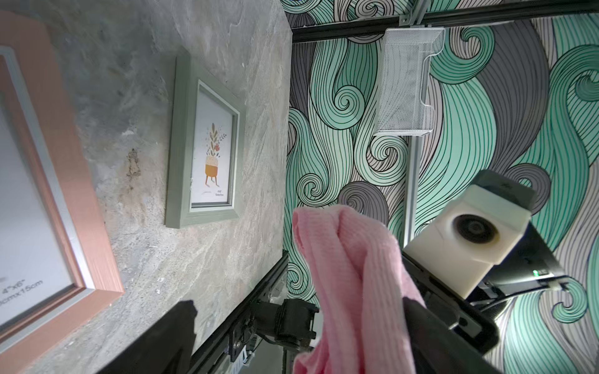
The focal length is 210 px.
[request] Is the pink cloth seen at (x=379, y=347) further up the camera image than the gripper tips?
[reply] no
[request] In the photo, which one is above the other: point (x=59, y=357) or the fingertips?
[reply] the fingertips
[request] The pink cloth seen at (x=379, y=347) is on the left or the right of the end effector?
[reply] right
